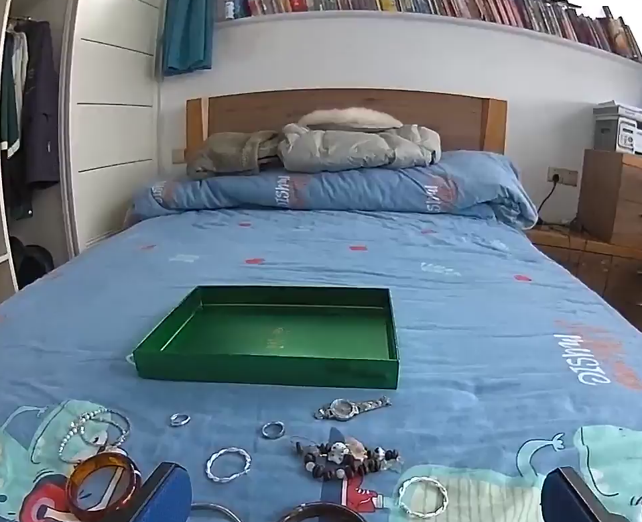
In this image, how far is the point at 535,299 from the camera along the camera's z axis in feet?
2.228

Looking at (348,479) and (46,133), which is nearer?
(348,479)

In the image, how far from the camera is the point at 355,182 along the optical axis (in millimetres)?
1491

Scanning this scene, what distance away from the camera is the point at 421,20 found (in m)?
1.752

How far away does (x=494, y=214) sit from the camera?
4.781 feet

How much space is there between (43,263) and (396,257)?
1.490m

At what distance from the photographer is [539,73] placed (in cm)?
171.0

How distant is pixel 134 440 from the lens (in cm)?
34.2

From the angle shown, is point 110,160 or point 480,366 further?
point 110,160

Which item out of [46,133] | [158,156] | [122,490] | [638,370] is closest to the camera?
[122,490]

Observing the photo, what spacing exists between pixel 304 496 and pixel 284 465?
37 millimetres

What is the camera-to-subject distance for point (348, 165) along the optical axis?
1.497 m

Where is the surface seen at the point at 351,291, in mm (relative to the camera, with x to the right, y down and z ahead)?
(45, 45, 612)

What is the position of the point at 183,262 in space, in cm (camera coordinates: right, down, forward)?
(-30.6, -0.5, 88.8)

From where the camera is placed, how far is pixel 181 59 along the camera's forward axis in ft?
6.145

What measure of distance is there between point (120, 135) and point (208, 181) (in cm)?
65.6

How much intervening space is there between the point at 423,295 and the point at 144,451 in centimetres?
50.3

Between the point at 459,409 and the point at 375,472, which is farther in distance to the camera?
the point at 459,409

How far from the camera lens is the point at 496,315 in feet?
1.981

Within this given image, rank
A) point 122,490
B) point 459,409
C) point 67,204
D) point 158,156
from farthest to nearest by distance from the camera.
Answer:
point 158,156 > point 67,204 > point 459,409 > point 122,490

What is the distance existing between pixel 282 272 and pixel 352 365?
16.31 inches

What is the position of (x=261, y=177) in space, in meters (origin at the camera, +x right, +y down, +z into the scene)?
(-0.229, -0.321, 1.544)

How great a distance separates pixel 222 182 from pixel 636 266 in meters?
1.813
